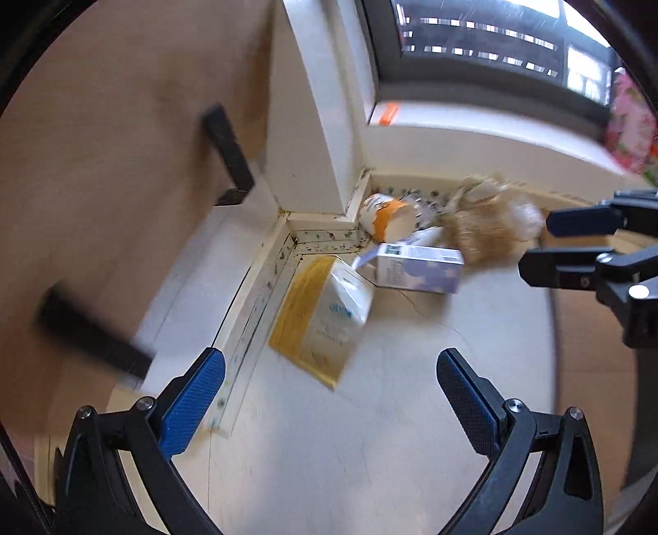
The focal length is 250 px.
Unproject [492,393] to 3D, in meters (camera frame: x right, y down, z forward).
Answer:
(0.059, 0.041, 0.070)

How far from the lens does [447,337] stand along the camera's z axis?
0.703ft

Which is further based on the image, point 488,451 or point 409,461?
point 409,461

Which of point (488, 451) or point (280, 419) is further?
point (280, 419)

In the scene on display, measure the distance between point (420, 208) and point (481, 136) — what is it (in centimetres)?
12.4

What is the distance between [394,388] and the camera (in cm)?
20.1

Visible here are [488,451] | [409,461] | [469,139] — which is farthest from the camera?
[469,139]

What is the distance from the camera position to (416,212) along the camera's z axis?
0.278 meters

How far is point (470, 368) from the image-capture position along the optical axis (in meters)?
0.086

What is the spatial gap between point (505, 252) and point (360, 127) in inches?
8.95

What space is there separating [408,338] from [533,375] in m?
0.136

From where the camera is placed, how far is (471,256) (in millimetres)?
229

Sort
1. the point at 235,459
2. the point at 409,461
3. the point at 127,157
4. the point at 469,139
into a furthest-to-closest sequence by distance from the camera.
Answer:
the point at 469,139, the point at 235,459, the point at 409,461, the point at 127,157

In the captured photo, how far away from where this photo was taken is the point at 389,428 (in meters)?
0.182

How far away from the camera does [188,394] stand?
0.077m

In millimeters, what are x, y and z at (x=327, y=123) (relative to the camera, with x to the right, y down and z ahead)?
(0, -146, 207)

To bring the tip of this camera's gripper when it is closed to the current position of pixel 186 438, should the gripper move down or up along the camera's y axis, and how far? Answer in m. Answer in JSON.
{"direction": "down", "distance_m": 0.023}

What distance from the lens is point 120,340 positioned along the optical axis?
0.106 meters

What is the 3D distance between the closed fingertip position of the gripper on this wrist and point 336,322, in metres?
0.085

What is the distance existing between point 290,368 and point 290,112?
0.773ft

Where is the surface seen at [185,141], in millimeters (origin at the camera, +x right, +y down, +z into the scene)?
(-87, -84, 121)

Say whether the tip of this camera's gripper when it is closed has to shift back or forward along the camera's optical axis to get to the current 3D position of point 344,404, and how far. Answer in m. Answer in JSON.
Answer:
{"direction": "forward", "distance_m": 0.073}

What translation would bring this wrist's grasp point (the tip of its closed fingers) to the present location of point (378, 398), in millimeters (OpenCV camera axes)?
(44, 69, 69)

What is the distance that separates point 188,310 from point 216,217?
0.090 meters

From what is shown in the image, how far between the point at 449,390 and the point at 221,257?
22.2cm

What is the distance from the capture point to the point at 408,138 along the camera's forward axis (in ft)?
0.865

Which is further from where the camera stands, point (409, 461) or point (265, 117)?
point (265, 117)
